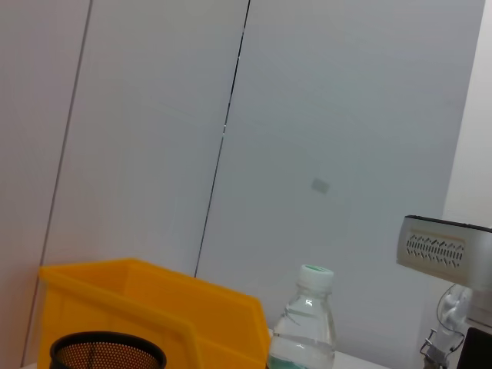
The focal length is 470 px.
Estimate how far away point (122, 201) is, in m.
0.617
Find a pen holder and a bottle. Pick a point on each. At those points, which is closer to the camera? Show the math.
Pen holder: at (108, 356), depth ≈ 37.6 cm
Bottle: at (304, 324), depth ≈ 41.8 cm
Depths: 37.6 < 41.8
Closer to the camera: pen holder
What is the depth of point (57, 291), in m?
0.458
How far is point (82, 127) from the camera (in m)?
0.519
